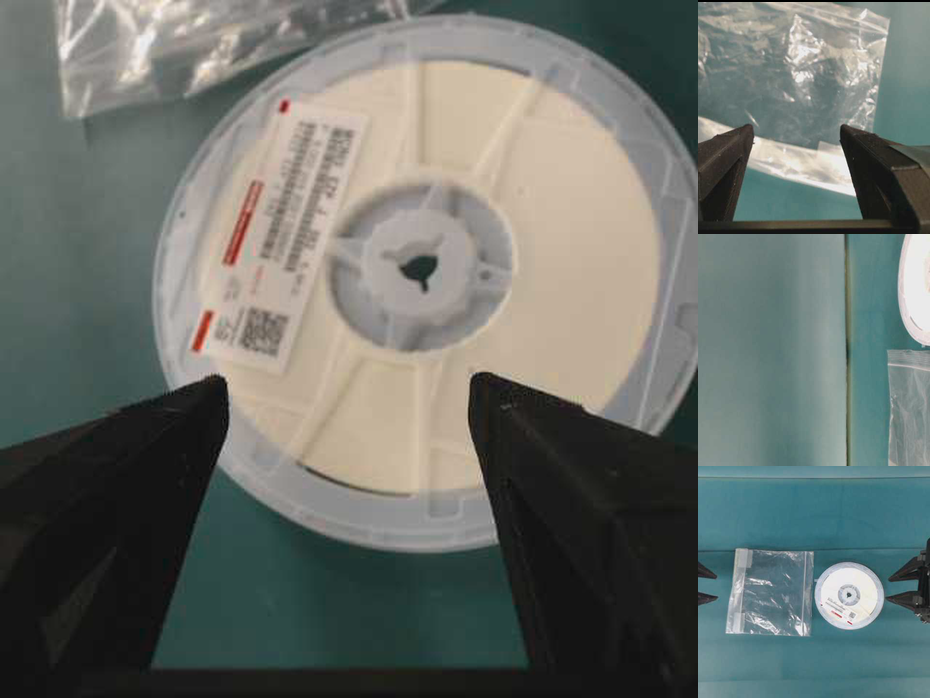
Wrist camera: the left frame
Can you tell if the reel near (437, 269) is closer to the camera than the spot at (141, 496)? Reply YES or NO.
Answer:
NO.
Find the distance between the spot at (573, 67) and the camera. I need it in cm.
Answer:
Approx. 30.1 cm.
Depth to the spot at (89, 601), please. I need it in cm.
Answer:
Approx. 12.2 cm.
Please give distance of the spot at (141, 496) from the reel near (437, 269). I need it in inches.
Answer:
Approx. 7.2 in.
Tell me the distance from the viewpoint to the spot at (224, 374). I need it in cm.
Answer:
Approx. 29.7 cm.
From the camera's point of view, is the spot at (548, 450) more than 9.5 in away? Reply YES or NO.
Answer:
NO.
